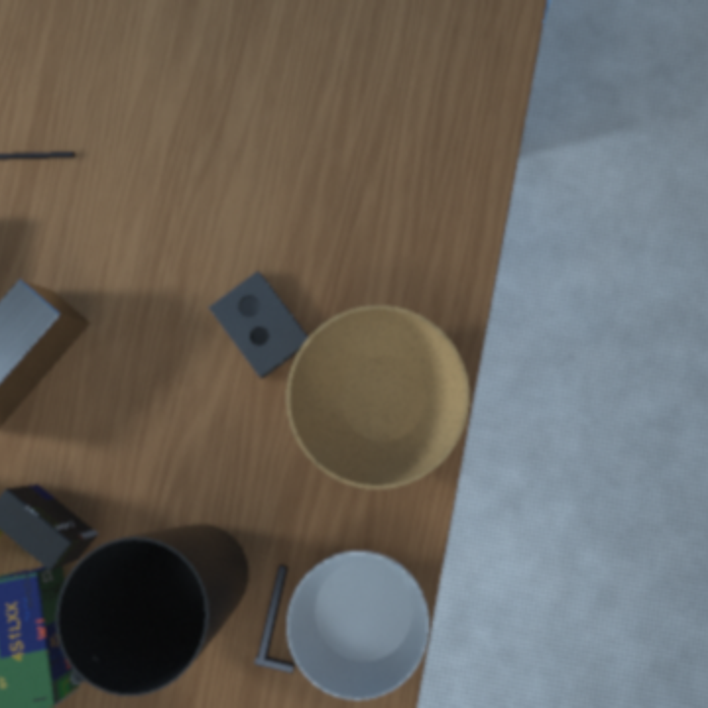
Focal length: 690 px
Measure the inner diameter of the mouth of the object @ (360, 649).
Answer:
0.101 m
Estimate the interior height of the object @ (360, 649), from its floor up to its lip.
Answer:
0.040 m
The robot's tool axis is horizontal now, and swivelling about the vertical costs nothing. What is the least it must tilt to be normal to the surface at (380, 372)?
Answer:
90°
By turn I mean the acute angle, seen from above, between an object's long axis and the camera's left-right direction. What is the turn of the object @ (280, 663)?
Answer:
77°
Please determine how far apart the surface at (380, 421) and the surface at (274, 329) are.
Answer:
0.114 m
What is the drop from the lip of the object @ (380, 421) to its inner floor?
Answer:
0.047 m
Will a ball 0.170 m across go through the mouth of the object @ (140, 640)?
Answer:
Nope
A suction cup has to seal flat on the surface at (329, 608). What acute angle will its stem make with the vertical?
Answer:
0°
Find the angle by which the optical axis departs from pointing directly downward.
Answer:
9°
